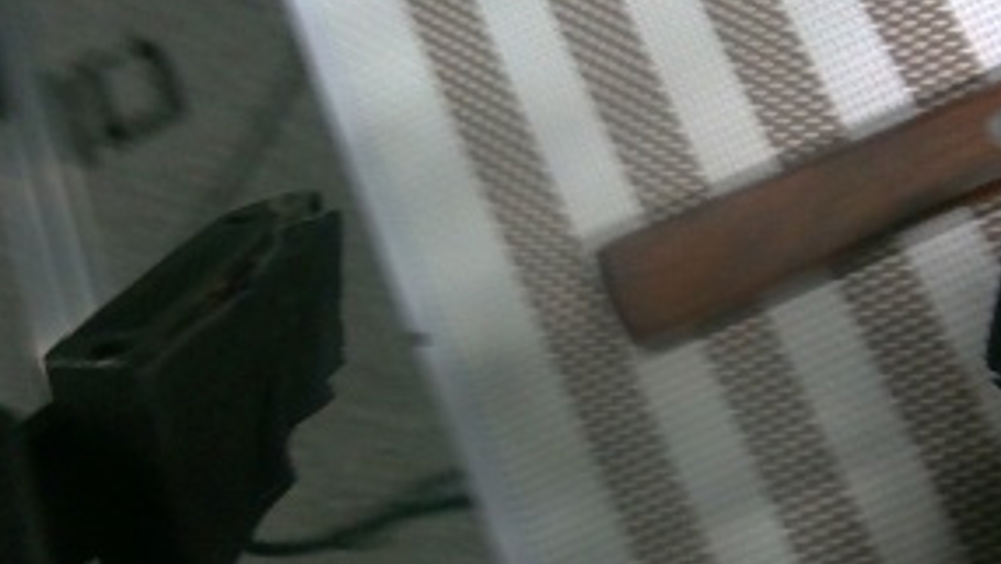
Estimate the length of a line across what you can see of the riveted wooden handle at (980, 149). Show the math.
Real size ≈ 1.3 cm
Endpoints: (958, 98), (994, 182)
Size in the image = √((994 − 958)² + (182 − 98)²) = 91 px
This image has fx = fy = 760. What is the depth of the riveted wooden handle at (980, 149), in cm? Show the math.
Distance from the camera = focal length × real size ÷ size in the image = 760 × 1.3 ÷ 91 = 10.9 cm
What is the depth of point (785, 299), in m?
0.116
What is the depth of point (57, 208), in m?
0.839
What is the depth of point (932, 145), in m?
0.106
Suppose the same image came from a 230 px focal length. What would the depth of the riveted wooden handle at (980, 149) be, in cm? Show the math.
Distance from the camera = focal length × real size ÷ size in the image = 230 × 1.3 ÷ 91 = 3.3 cm
